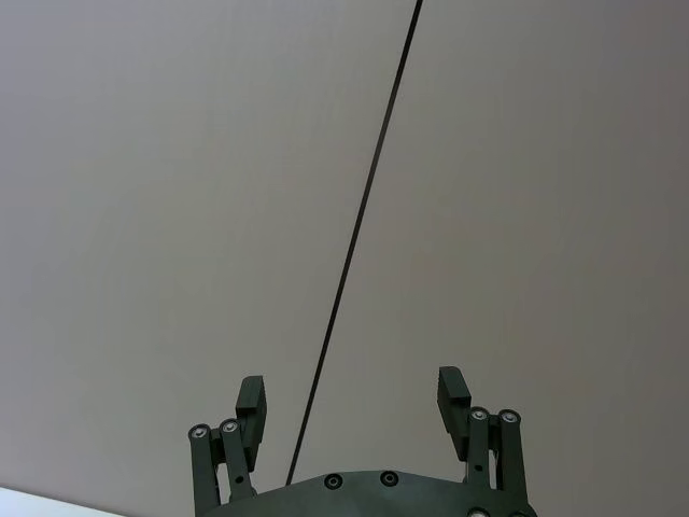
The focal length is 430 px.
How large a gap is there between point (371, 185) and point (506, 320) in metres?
0.14

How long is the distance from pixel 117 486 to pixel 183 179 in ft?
0.93

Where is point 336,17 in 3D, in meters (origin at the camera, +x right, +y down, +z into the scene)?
(-0.003, -0.163, 0.285)

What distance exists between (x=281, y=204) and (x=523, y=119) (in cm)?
18.0

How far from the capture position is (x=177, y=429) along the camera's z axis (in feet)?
1.18

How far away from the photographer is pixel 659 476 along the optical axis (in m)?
0.34

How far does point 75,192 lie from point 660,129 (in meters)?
0.42

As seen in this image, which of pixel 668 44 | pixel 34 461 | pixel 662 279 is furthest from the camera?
pixel 34 461

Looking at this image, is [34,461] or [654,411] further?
[34,461]

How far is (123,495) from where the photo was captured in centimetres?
37.8

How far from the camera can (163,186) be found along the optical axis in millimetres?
316

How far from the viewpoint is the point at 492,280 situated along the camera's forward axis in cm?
31.4

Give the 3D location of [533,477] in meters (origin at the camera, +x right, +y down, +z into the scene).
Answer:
(0.160, 0.182, 0.349)

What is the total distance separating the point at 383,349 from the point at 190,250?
0.551ft

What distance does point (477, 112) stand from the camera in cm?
29.0

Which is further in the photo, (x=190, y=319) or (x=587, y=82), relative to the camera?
(x=190, y=319)

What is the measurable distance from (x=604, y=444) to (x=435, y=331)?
0.552ft

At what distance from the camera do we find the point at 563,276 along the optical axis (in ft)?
1.02

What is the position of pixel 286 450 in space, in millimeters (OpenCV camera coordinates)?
(-46, 162, 356)

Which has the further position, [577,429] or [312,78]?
[577,429]

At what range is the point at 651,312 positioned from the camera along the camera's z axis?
0.31 meters

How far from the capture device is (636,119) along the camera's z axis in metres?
0.28

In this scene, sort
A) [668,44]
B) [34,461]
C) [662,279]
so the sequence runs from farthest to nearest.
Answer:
[34,461] → [662,279] → [668,44]
